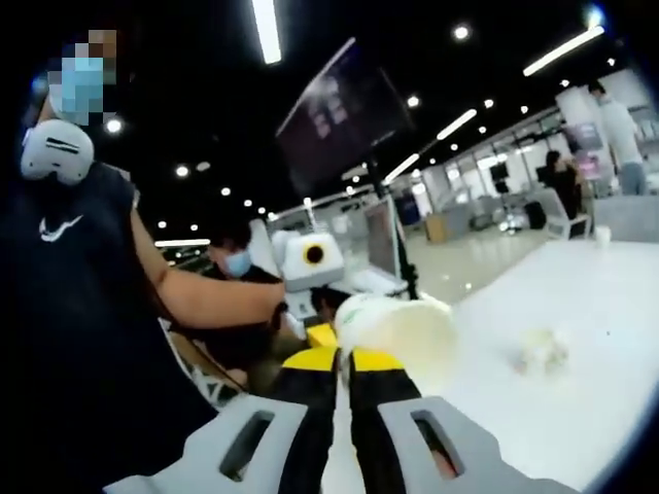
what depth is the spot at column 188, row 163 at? 2.60 m
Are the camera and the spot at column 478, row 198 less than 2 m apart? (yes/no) no
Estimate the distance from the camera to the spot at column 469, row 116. 3.07 m
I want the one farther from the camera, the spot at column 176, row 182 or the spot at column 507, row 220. the spot at column 507, row 220
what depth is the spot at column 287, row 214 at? 6.26 m
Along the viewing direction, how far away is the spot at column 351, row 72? 0.45 m
